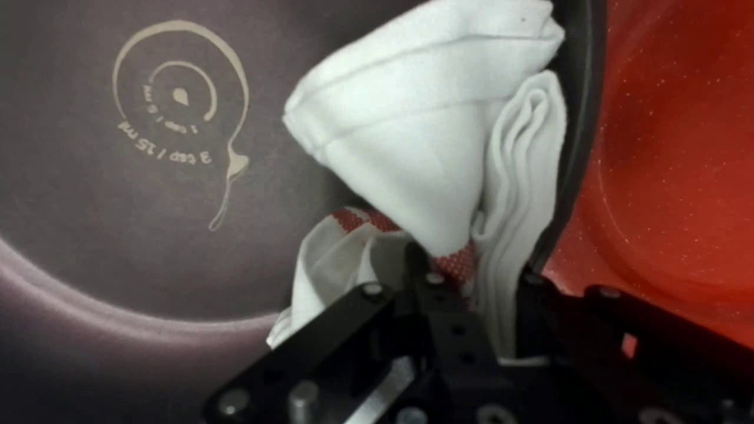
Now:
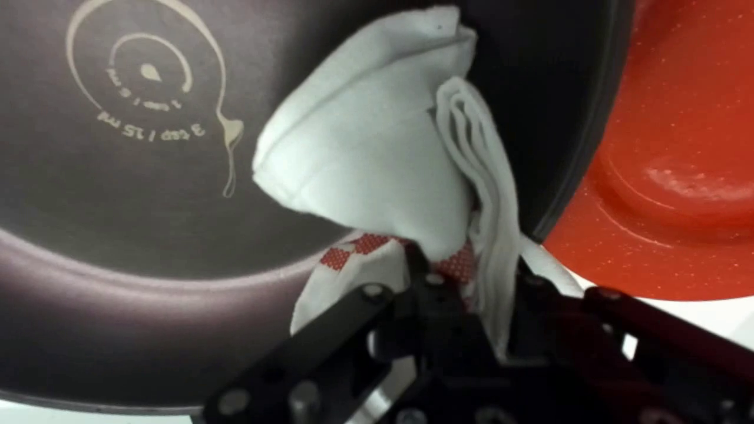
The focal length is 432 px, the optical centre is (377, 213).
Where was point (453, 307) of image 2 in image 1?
on the gripper
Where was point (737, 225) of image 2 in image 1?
[736, 298]
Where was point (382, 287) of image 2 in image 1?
on the gripper
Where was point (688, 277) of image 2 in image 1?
hidden
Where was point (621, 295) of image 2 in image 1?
on the gripper
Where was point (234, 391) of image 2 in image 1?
on the gripper
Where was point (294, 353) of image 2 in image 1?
on the gripper
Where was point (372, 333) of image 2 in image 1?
on the gripper
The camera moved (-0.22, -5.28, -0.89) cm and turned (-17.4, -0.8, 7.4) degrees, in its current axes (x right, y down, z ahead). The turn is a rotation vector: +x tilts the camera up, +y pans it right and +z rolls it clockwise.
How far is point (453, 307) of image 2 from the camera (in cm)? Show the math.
Same point in image 1: it moves with the camera, so can't triangulate
Estimated depth ≈ 11.1 cm
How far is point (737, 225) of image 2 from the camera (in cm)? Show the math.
Same point in image 1: (736, 298)
Lens distortion: small
With the camera's turn undone = (736, 298) rotated by (17.4, 0.8, -7.4) degrees = (747, 118)
Parallax in y = 118 - 225 = -107 px
Pixels from centre = 118 - 213 = -95 px
Depth = (focal length * move down - pixels from centre * move ahead) / parallax = (432 * (-5.28) - (-95) * (-0.89)) / (-107) = (-2280.96 - 84.55) / (-107) = -2365.51 / (-107) = 22.1 cm
